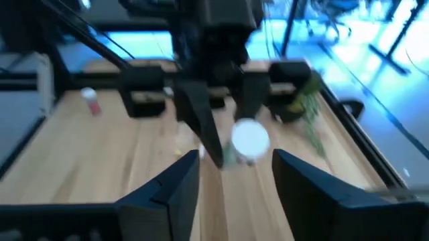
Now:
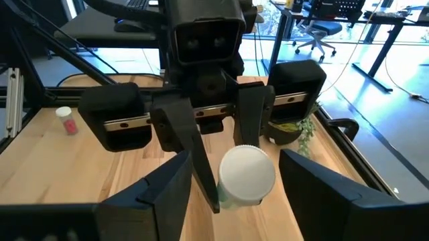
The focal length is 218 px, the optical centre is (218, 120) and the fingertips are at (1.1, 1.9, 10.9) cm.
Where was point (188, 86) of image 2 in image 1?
[204, 71]
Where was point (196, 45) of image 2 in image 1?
[216, 40]
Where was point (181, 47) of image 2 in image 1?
[203, 42]
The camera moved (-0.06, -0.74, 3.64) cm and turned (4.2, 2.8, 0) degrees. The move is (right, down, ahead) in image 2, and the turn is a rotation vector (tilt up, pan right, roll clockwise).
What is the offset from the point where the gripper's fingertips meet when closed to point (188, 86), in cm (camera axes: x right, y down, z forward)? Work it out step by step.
Match in image 1: (204, 71)
Lens distortion: small
Without the rotation = (204, 71) rotated by (-4.2, -2.8, 0) degrees = (194, 87)
Shift in x = 194 - 188 = 6 px, too small to triangulate
Depth ≈ 17.2 cm
Right of the camera = (x - centre x) × depth / focal length = (188 - 218) × 17.2 / 218 = -2.4 cm
Down from the camera = (y - centre y) × depth / focal length = (86 - 120) × 17.2 / 218 = -2.7 cm
Offset = (right, down, depth) - fingertips = (-2.4, -2.7, 17.2) - (1.1, 1.9, 10.9) = (-3.5, -4.6, 6.3) cm
Between the fingers? no
